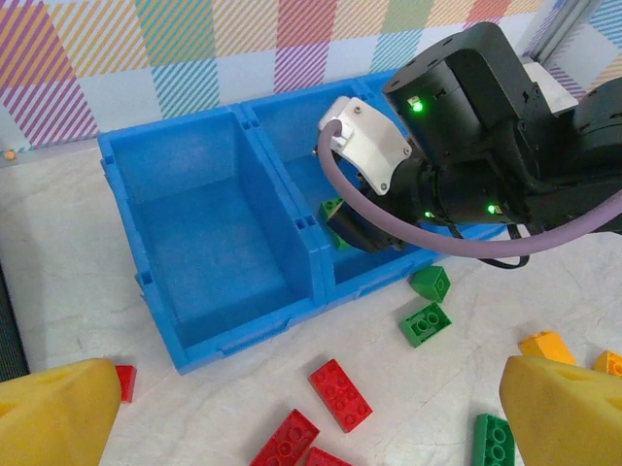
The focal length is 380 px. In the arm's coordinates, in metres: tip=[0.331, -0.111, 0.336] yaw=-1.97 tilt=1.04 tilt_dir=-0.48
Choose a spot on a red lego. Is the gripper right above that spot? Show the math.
Red lego: pixel (337, 392)
Spot straight below the gripper: (260, 454)
Offset right in the picture ~ 0.073 m
Offset up in the picture ~ 0.054 m
Picture right, in the arm's axes = (cos(yaw), sin(yaw)) = (cos(-1.97), sin(-1.97)) = (-0.389, -0.921)
Picture up, in the arm's axes = (-sin(yaw), cos(yaw)) = (0.921, -0.389)
Move = offset right * picture right + offset up * picture up = 0.073 * (-0.389, -0.921) + 0.054 * (0.921, -0.389) = (0.021, -0.088) m
Target = tip + move = (0.331, -0.111) + (0.021, -0.088) = (0.352, -0.199) m
Length of the move = sqrt(0.021**2 + (-0.088)**2) = 0.090 m
Lined up (within 0.02 m)? 0.090 >= 0.02, so no
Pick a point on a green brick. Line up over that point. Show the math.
Green brick: pixel (493, 439)
Spot straight below the gripper: (260, 454)
Offset right in the picture ~ 0.227 m
Offset up in the picture ~ 0.013 m
Picture right, in the arm's axes = (cos(yaw), sin(yaw)) = (cos(-1.97), sin(-1.97)) = (-0.389, -0.921)
Picture up, in the arm's axes = (-sin(yaw), cos(yaw)) = (0.921, -0.389)
Move = offset right * picture right + offset up * picture up = 0.227 * (-0.389, -0.921) + 0.013 * (0.921, -0.389) = (-0.076, -0.214) m
Target = tip + move = (0.331, -0.111) + (-0.076, -0.214) = (0.255, -0.325) m
Length of the move = sqrt((-0.076)**2 + (-0.214)**2) = 0.227 m
Lined up already (within 0.02 m)? 0.227 >= 0.02, so no
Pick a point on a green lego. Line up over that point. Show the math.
Green lego: pixel (424, 324)
Spot straight below the gripper: (260, 454)
Offset right in the picture ~ 0.175 m
Offset up in the picture ~ 0.128 m
Picture right, in the arm's axes = (cos(yaw), sin(yaw)) = (cos(-1.97), sin(-1.97)) = (-0.389, -0.921)
Picture up, in the arm's axes = (-sin(yaw), cos(yaw)) = (0.921, -0.389)
Move = offset right * picture right + offset up * picture up = 0.175 * (-0.389, -0.921) + 0.128 * (0.921, -0.389) = (0.050, -0.211) m
Target = tip + move = (0.331, -0.111) + (0.050, -0.211) = (0.381, -0.322) m
Length of the move = sqrt(0.050**2 + (-0.211)**2) = 0.217 m
Lined up already (within 0.02 m)? 0.217 >= 0.02, so no
